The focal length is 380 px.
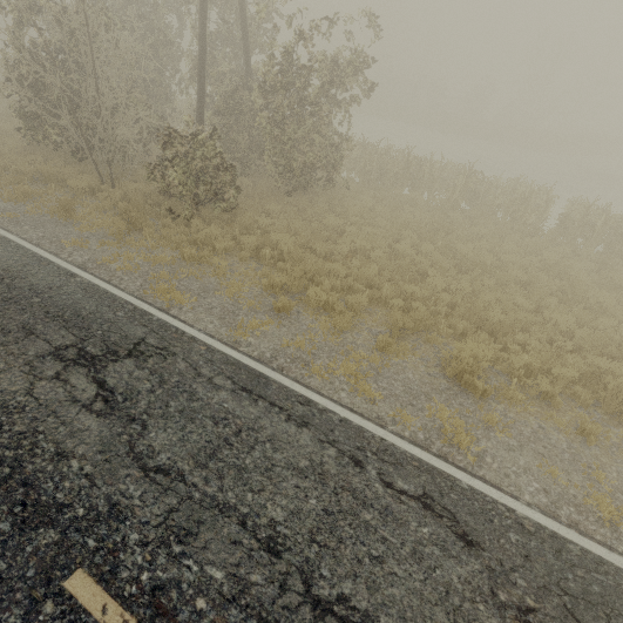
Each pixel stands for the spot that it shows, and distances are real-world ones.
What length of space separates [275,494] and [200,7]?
13851 millimetres

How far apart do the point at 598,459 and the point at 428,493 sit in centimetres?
329

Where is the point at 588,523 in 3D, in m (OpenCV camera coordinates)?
(3.68, 2.85, 4.99)

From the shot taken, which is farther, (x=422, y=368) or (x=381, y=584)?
(x=422, y=368)

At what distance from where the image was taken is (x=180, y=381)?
226 inches

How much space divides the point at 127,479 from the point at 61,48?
14.4 metres

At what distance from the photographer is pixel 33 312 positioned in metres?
6.55

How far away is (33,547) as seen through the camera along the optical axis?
11.5ft

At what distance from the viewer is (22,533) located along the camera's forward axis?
3600 millimetres

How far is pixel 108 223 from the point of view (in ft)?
34.3

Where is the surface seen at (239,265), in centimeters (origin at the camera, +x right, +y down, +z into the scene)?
(-186, -115, 971)

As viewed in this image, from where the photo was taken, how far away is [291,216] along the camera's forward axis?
12974 millimetres

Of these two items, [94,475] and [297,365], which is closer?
[94,475]

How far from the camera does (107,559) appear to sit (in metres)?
3.54

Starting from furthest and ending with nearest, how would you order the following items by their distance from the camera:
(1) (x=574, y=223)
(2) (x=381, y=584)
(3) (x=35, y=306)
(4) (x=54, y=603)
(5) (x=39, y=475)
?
(1) (x=574, y=223) → (3) (x=35, y=306) → (5) (x=39, y=475) → (2) (x=381, y=584) → (4) (x=54, y=603)

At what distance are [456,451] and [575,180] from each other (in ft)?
103

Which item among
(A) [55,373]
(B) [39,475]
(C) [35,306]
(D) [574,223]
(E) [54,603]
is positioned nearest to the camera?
(E) [54,603]

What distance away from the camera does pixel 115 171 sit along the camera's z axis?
45.2 ft

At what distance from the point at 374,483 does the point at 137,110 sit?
1516cm

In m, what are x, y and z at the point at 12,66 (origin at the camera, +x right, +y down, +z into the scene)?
(-9.93, -8.08, 12.55)

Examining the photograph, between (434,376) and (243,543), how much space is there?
4.66 meters

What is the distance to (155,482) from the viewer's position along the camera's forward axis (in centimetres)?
427

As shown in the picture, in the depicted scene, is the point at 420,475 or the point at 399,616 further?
the point at 420,475
